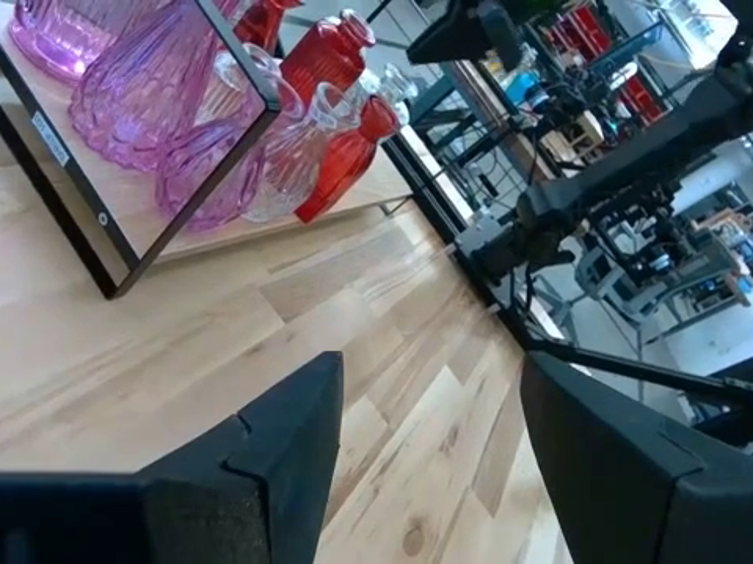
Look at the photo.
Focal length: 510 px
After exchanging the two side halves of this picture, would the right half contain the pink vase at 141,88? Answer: yes
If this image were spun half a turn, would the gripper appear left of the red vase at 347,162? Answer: yes
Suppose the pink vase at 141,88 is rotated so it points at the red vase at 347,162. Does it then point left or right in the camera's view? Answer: right
